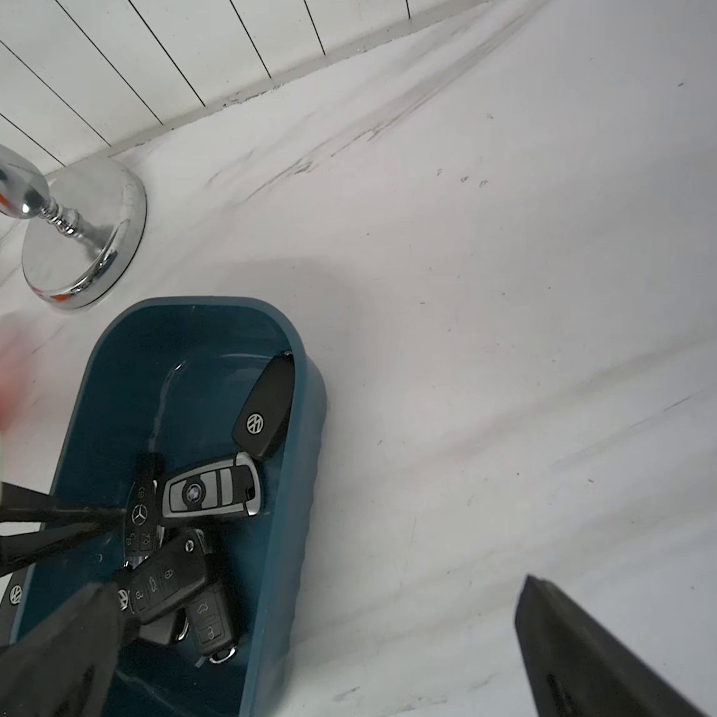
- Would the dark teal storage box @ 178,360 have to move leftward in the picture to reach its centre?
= no
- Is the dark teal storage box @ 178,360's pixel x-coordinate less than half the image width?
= yes
